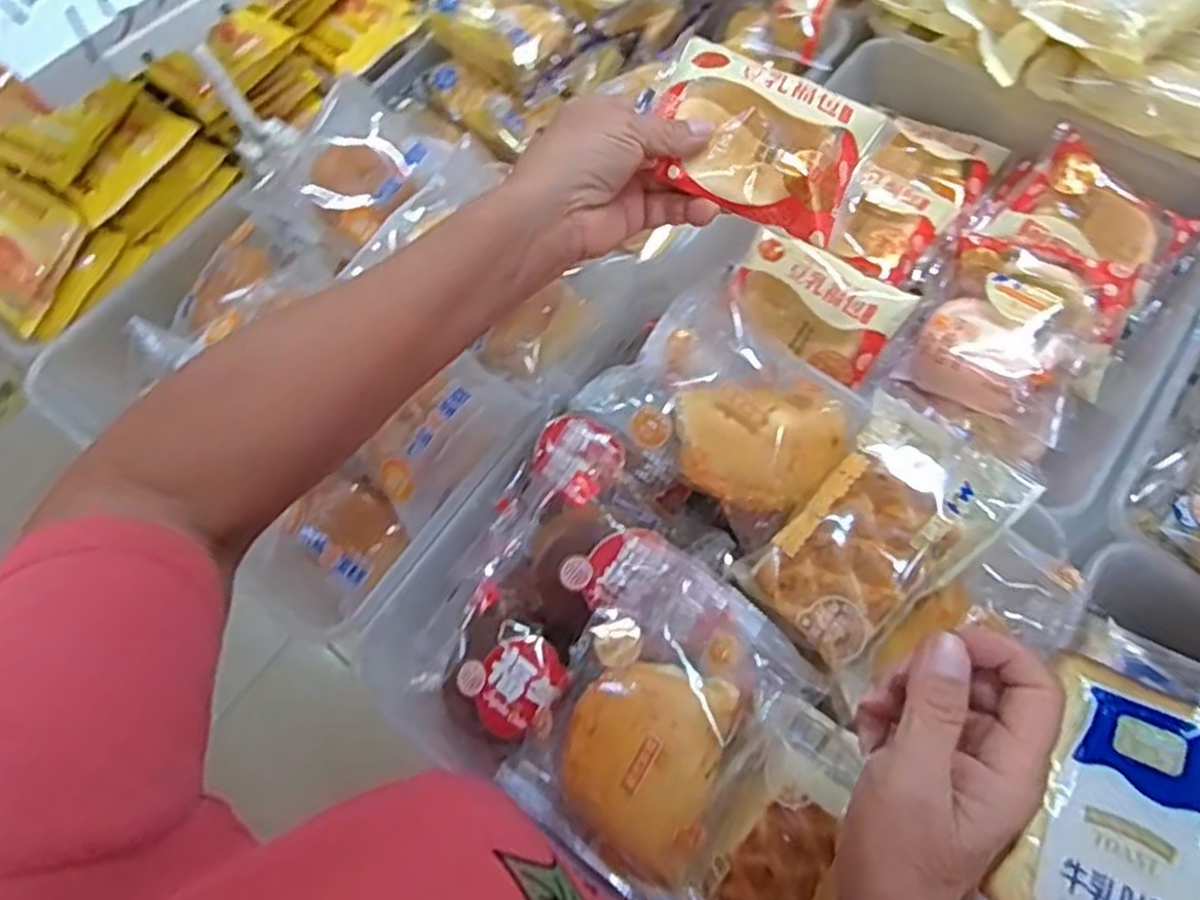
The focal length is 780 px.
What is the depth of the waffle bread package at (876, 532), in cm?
38.6
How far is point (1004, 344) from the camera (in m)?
0.481
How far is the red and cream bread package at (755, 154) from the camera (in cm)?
39.8
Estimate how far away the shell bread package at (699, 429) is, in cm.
42.9
